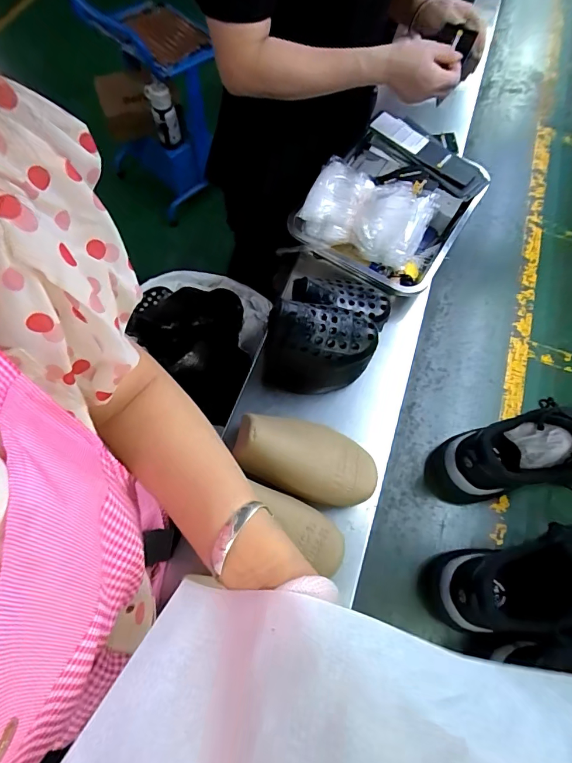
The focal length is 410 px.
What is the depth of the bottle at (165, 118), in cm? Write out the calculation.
Opposite edges: (153, 79), (175, 148)
Physical size ~ 24.8 cm
Apparent size = sqrt((175 - 153)**2 + (148 - 79)**2) = 72 px
Depth = focal length * physical size / apparent size = 410 * 24.8 / 72 = 141.2 cm
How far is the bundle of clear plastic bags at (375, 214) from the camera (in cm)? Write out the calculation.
Opposite edges: (307, 195), (424, 235)
Physical size ~ 20.1 cm
Apparent size = sqrt((424 - 307)**2 + (235 - 195)**2) = 124 px
Depth = focal length * physical size / apparent size = 410 * 20.1 / 124 = 66.5 cm
